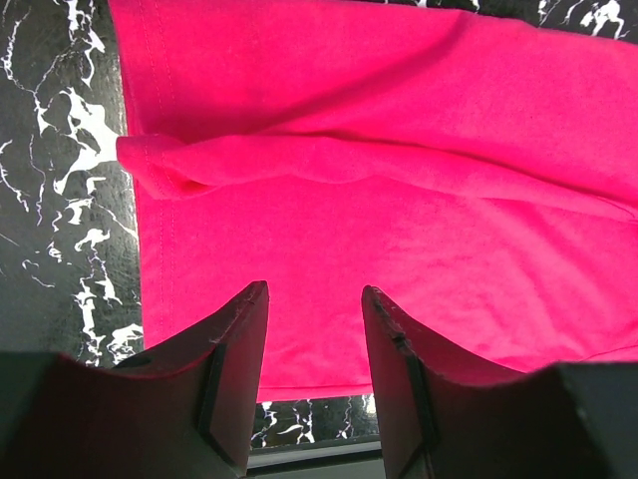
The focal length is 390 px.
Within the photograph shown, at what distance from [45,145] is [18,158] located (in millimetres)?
16

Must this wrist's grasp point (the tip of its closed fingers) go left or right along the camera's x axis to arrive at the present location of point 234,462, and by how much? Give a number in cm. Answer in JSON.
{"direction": "left", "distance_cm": 2.0}

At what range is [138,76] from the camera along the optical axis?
191 mm

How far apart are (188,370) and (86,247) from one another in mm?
210

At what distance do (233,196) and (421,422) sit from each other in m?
0.192

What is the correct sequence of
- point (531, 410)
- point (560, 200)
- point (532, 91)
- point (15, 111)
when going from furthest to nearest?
point (560, 200) > point (532, 91) > point (15, 111) > point (531, 410)

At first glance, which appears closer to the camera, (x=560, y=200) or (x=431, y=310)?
(x=560, y=200)

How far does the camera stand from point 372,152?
229mm

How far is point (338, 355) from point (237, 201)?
0.528 feet

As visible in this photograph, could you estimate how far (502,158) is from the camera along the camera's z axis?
0.256m

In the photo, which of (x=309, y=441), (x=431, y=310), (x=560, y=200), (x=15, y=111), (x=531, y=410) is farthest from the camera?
(x=309, y=441)

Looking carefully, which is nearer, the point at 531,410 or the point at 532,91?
the point at 531,410

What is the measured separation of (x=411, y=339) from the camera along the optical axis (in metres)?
0.091

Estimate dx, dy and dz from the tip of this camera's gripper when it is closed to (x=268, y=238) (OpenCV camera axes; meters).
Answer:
(-0.032, -0.023, 0.107)

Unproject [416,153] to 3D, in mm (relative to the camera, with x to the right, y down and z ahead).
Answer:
(59, -55, 238)

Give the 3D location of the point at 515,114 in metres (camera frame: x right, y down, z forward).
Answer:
(0.122, -0.081, 0.241)

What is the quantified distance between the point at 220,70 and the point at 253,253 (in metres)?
0.114

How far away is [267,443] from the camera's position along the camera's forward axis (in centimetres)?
37.0

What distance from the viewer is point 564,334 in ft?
1.235

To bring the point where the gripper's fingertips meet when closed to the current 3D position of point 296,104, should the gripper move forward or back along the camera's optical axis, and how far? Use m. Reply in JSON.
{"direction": "forward", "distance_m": 0.065}

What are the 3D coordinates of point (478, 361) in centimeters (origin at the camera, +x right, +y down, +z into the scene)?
(3.2, 2.4, 7.7)

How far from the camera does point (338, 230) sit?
26.4cm

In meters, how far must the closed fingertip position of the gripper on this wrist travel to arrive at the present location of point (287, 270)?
0.124

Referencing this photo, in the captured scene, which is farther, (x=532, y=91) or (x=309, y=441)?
(x=309, y=441)

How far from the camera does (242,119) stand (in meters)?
0.212

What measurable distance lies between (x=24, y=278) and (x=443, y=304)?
0.978ft

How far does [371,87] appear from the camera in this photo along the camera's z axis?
216 millimetres
